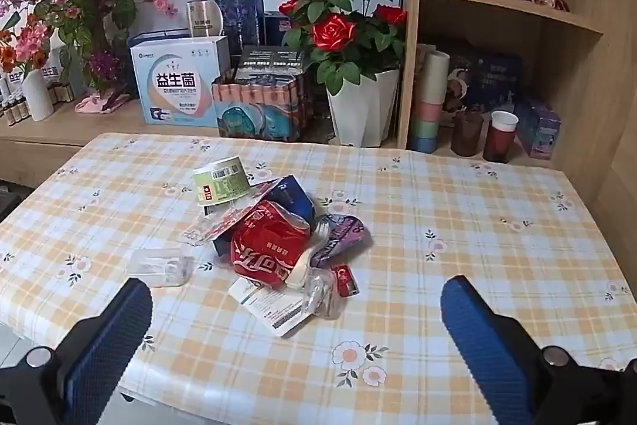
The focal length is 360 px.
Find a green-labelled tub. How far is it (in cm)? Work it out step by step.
Pixel: (220, 184)
Edge pixels: (196, 189), (246, 173)
Apparent size = √((246 - 196)² + (189 - 173)²) = 52 px
Actual size ≈ 7.4 cm
Depth = focal length × actual size / apparent size = 360 × 7.4 / 52 = 51.2 cm
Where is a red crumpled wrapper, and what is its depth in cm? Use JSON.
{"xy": [265, 255], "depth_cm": 44.2}
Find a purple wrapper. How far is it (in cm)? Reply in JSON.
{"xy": [344, 237], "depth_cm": 50.2}
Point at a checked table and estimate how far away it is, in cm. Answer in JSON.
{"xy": [503, 275], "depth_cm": 45.3}
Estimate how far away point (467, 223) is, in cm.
55.5
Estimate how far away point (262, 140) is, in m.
0.805
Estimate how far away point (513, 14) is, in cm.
78.8
